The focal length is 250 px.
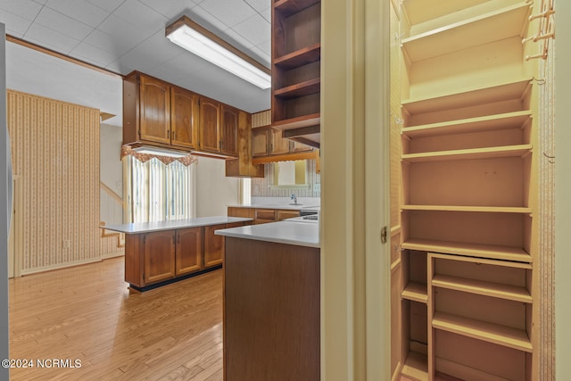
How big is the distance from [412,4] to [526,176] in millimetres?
1299

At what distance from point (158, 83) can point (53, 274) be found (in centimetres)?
327

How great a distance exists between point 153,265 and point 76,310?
2.61 feet

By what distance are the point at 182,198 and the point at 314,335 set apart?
5818 mm

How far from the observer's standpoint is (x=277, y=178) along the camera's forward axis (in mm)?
4875

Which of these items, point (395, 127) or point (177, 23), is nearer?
point (395, 127)

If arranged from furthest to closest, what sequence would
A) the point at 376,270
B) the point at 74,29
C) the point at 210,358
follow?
the point at 74,29 → the point at 210,358 → the point at 376,270

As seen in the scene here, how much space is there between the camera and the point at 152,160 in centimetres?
557

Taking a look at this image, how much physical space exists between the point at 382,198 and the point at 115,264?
195 inches

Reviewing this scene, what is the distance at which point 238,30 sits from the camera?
2.23 m

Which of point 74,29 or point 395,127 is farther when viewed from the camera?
point 74,29

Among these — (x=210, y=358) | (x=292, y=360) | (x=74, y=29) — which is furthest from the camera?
(x=74, y=29)

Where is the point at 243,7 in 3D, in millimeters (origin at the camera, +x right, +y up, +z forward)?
(-333, 1436, 1940)

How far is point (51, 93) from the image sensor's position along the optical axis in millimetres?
3668

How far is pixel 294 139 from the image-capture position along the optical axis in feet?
5.49

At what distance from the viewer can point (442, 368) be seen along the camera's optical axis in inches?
65.1

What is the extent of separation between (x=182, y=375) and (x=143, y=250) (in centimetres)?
178

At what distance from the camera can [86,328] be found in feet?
7.25

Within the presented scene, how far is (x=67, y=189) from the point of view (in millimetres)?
4074

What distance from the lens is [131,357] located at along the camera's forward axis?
1804mm

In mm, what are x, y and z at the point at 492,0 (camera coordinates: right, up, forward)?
(1261, 1160, 1509)

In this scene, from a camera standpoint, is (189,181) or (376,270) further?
(189,181)

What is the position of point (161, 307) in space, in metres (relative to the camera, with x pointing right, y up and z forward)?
(-1.31, -1.24, 2.62)
